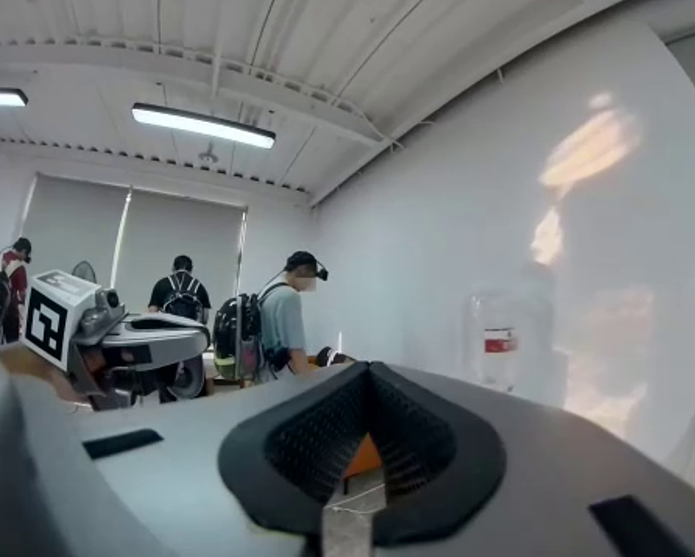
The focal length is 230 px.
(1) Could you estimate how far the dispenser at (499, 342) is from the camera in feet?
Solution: 2.7
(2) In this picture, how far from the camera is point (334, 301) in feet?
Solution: 8.9
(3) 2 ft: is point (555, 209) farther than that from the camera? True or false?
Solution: true
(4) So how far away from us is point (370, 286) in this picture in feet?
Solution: 6.9
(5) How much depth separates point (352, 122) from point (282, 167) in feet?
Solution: 3.1
